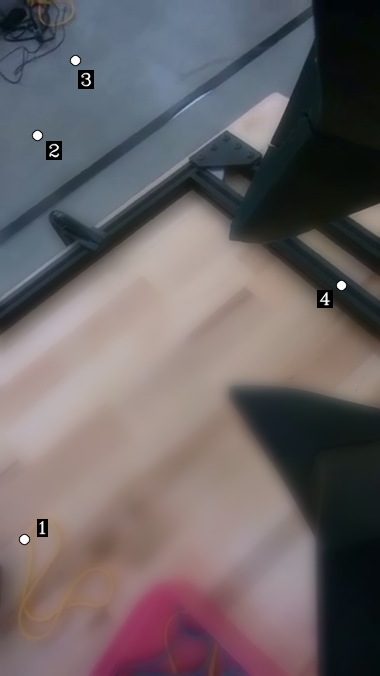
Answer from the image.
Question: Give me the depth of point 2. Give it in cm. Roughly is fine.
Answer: 181

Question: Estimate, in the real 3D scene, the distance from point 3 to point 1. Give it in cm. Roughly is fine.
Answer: 253

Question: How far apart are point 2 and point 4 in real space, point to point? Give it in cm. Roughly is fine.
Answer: 204

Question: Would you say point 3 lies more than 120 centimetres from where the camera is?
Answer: yes

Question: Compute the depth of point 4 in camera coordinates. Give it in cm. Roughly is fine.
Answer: 33

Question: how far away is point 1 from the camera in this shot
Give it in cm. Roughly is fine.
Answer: 29

